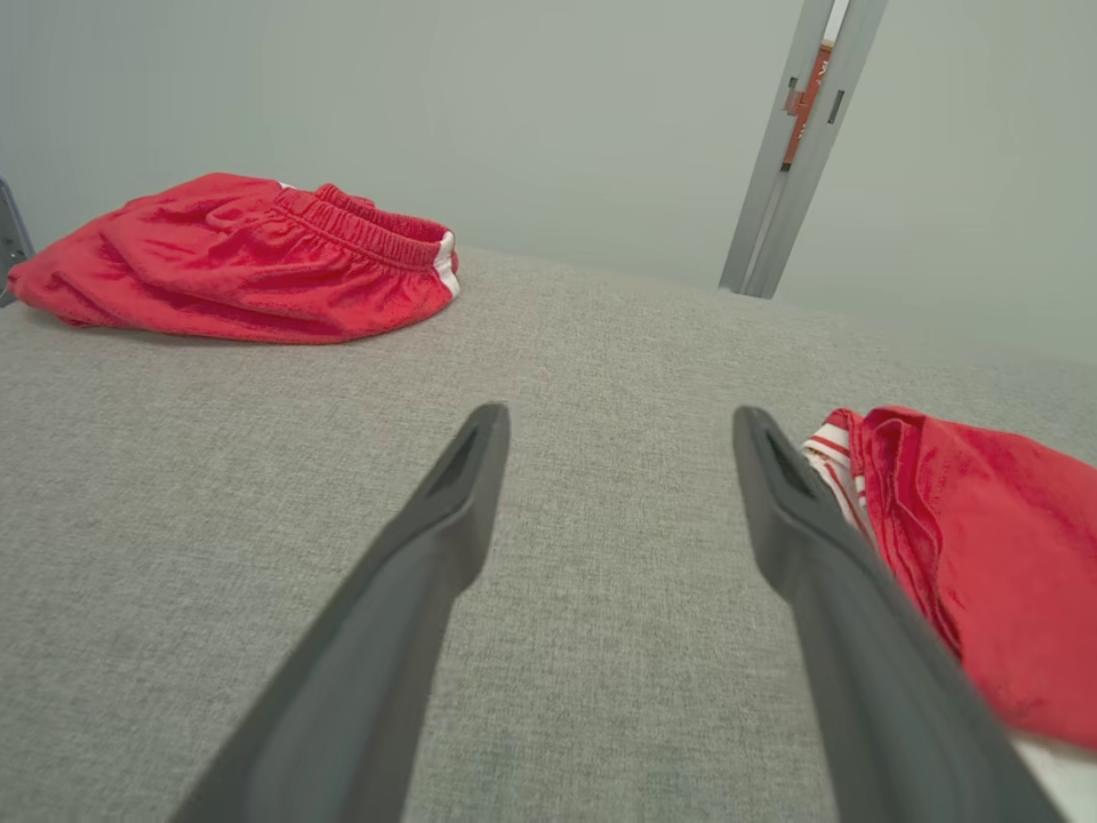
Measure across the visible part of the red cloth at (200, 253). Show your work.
True span ≈ 21.5 cm
Edge pixels: (57, 241), (453, 276)
Apparent span = sqrt((453 - 57)^2 + (276 - 241)^2) = 398 px
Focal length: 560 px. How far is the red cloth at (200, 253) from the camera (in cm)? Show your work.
Depth = focal length * true span / apparent span = 560 * 21.5 / 398 = 30.3 cm
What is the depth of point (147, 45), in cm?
61.0
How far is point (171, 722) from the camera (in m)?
0.148
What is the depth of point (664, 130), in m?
0.649
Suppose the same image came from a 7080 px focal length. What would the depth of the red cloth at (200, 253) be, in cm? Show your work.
Depth = focal length * true span / apparent span = 7080 * 21.5 / 398 = 382.5 cm
